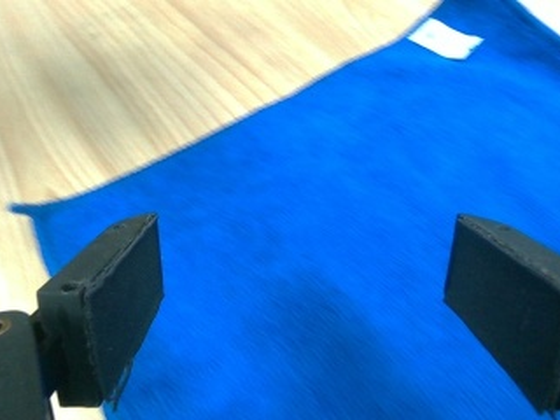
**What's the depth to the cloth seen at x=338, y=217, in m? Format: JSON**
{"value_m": 0.174}

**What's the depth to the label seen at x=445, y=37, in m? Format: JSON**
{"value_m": 0.246}

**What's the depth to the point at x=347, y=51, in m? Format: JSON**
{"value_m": 0.243}

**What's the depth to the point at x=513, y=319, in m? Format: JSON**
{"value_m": 0.077}

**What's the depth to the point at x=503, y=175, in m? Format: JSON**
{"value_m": 0.185}

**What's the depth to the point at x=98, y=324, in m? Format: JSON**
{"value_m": 0.066}

